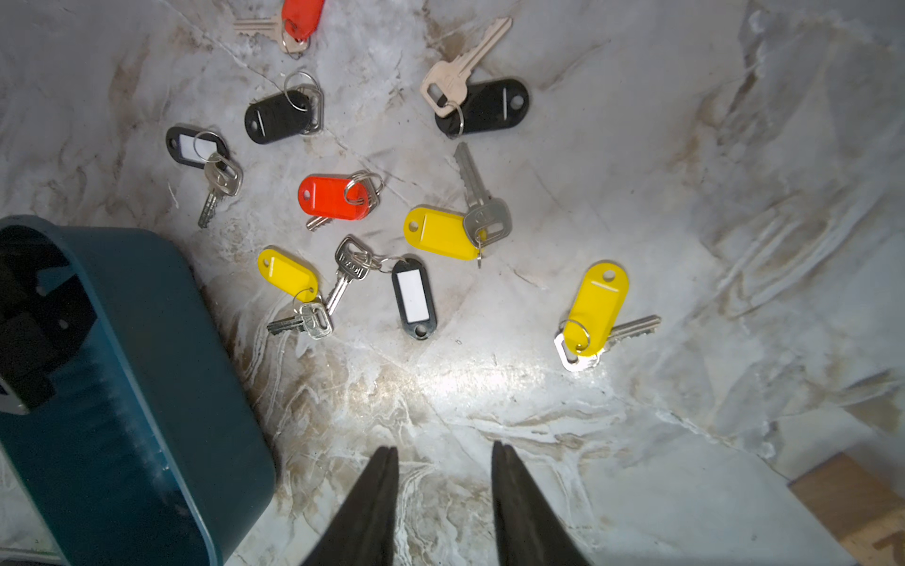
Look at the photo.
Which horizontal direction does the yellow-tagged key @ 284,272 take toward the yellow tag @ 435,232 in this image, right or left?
right
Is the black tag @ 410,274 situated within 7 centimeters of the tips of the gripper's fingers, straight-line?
nope
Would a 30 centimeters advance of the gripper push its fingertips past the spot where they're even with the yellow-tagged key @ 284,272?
yep
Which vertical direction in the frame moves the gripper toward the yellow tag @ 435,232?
up
